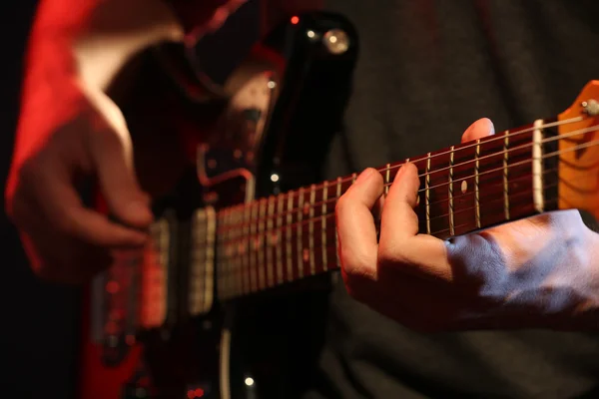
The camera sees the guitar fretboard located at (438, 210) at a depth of 1.139 meters.
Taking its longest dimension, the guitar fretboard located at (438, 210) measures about 0.420 meters.
